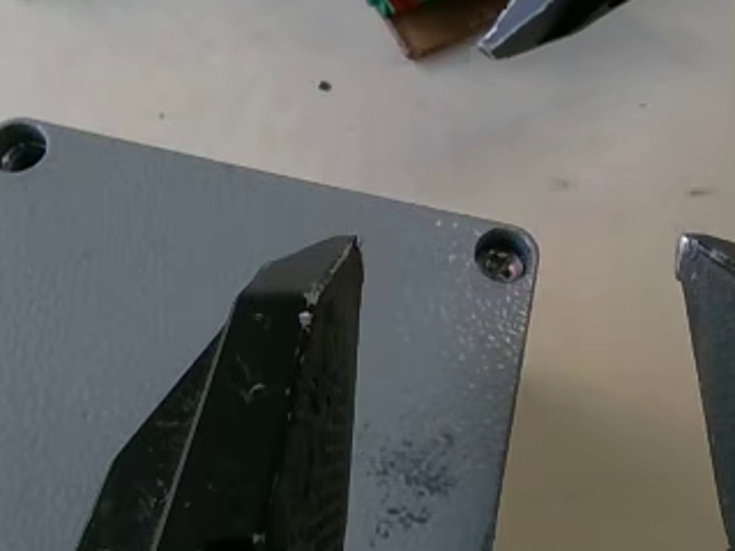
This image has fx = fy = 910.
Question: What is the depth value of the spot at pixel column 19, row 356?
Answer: I'd estimate 11.5 centimeters.

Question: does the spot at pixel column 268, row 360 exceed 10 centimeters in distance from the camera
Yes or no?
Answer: No.

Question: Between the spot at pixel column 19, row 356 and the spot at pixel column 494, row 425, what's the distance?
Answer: I get 5.9 centimeters.

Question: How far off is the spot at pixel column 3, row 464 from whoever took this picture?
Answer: I'd estimate 11.1 centimeters.

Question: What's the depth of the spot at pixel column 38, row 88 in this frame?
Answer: 19.3 centimeters, roughly.

